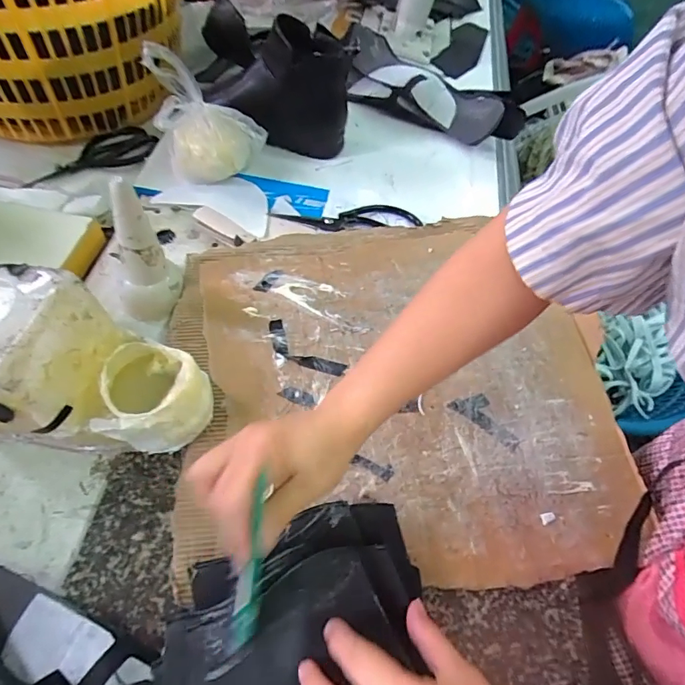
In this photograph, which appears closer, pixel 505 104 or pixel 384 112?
pixel 505 104

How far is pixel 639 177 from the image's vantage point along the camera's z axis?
0.226 meters

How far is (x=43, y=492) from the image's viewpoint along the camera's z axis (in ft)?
1.279

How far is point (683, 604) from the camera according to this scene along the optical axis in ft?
1.094

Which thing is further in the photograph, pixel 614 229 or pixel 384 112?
pixel 384 112

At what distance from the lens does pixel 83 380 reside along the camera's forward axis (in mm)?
369

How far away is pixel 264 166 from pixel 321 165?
0.086 meters

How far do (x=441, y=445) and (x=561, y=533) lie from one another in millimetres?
119

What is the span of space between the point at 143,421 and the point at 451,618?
27.7cm

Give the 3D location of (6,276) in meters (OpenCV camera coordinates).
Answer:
(-0.257, -0.050, 0.356)

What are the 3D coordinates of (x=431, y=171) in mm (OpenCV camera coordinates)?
(132, -256, 695)

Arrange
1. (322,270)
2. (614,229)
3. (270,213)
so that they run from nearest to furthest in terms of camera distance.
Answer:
(614,229) → (322,270) → (270,213)

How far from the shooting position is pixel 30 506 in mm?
384

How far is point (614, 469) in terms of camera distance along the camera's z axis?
426 mm

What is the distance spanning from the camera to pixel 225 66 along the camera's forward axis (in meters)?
0.744

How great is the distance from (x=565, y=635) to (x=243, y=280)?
0.427m

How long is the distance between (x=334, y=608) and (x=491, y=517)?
15.7 centimetres

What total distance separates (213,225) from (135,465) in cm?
29.8

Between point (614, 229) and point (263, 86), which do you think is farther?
point (263, 86)

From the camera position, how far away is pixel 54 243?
1.769 ft

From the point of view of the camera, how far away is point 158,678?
299mm

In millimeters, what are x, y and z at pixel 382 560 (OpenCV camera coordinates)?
(28, 154, 329)

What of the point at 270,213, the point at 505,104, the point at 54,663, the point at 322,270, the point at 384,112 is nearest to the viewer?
the point at 54,663
